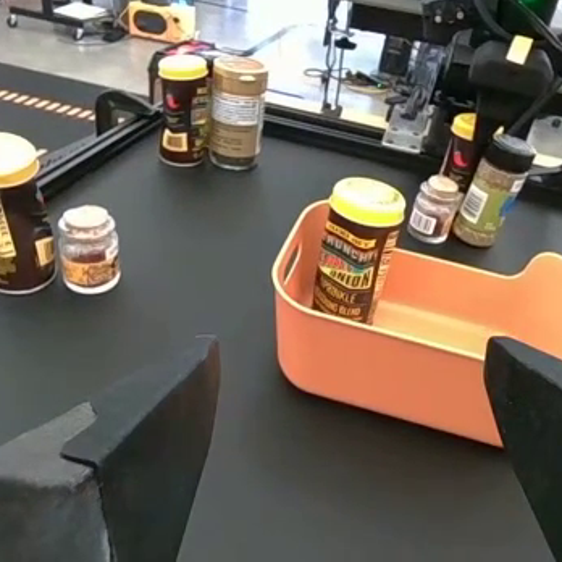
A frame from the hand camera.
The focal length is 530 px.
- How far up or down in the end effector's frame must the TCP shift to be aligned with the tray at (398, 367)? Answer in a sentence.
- Move the gripper 9.3 centimeters down.
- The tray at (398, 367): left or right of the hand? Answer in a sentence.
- The answer is right.
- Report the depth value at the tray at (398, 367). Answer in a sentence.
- The depth is 29.5 centimeters.
